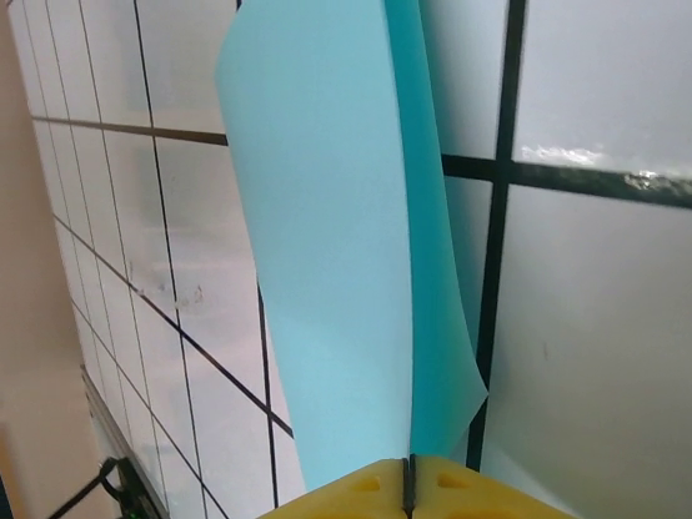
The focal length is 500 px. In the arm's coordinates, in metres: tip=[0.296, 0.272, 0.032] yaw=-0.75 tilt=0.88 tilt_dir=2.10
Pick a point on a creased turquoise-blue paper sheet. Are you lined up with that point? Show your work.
Creased turquoise-blue paper sheet: at (322, 80)
Going straight down, the gripper lands at: (481, 448)
Offset right in the picture ≈ -0.039 m
Offset up in the picture ≈ 0.079 m
Picture right, in the arm's axes = (cos(yaw), sin(yaw)) = (cos(-0.75), sin(-0.75)) = (0.732, -0.682)
Picture up, in the arm's axes = (-sin(yaw), cos(yaw)) = (0.682, 0.732)
Move = offset right · picture right + offset up · picture up = -0.039 · (0.732, -0.682) + 0.079 · (0.682, 0.732) = (0.025, 0.084) m
New position = tip + move = (0.296, 0.272) + (0.025, 0.084) = (0.321, 0.356) m
Length of the move = √(0.025² + 0.084²) = 0.088 m
Lined up (within 0.02 m)? 0.088 ≥ 0.02, so no
